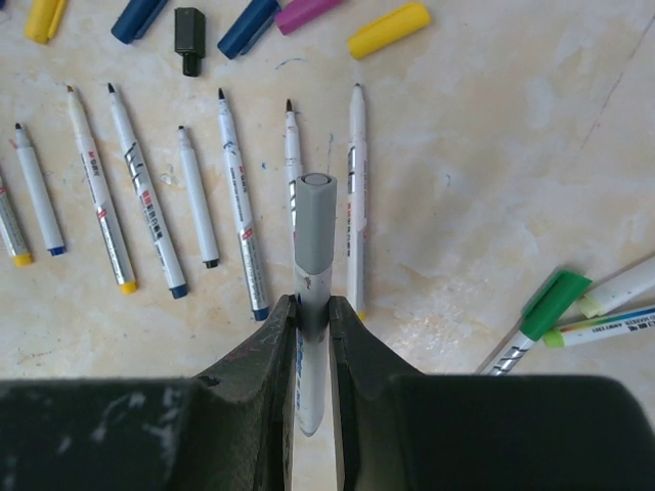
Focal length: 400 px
**please estimate depth for the point at [131, 117]**
24.3 cm or so.

**camera-to-point at [278, 195] minus camera-to-point at [397, 21]?**
Roughly 3.5 cm farther from the camera.

**Does the camera see the point at [80, 88] from a shorter distance than the point at [564, 157]?**
No

**Between the point at [272, 52] and the point at [193, 356], which is at greater depth?**
The point at [193, 356] is the more distant one.

**Estimate the distance that separates the point at [131, 117] and the point at [397, 21].**
Close to 16.5 cm.

**Could you tell me how far apart the point at [564, 157] and the point at [272, 52] really are?**
It comes to 16.4 cm.

